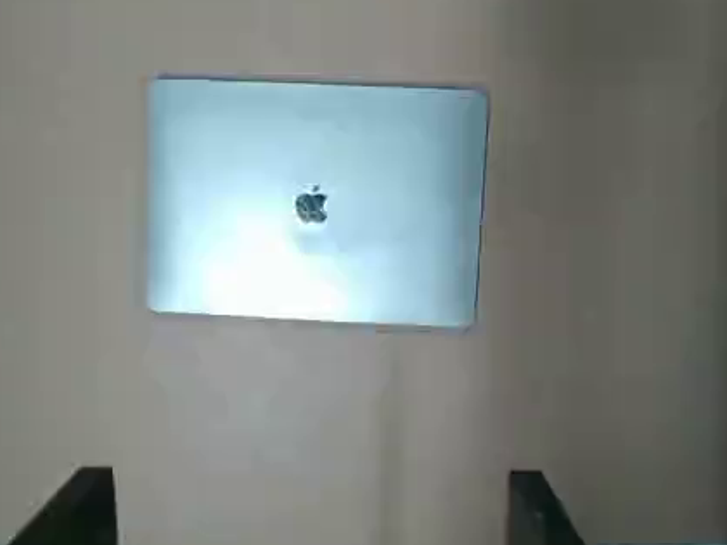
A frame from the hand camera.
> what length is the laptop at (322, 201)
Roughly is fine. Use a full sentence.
Based on the photo, the length of the laptop at (322, 201) is estimated at 12 inches.
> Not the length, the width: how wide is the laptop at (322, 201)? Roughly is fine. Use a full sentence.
In reality, the laptop at (322, 201) is 8 inches wide.
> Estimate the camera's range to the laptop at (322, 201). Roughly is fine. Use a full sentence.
From the viewpoint of this photo, the laptop at (322, 201) is 24 inches away.
